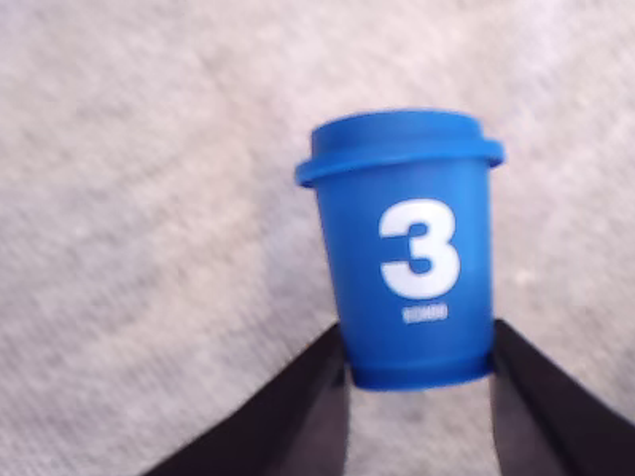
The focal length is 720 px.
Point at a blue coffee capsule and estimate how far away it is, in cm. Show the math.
Pixel: (408, 249)
Edge pixels: (399, 110), (399, 390)
Apparent span = 390 − 110 = 280 px
True span ≈ 4.3 cm
Distance = focal length × true span ÷ apparent span = 720 × 4.3 ÷ 280 = 11.1 cm
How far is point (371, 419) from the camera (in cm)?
16.1
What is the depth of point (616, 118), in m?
0.175
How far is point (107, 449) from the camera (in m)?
0.154
